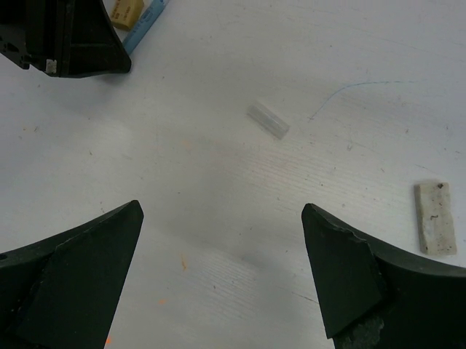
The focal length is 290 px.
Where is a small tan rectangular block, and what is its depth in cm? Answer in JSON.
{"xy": [437, 239], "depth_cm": 21.0}
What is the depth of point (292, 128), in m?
0.245
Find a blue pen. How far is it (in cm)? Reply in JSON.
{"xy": [141, 30], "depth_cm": 27.1}
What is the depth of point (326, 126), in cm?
24.1
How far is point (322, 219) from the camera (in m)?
0.121
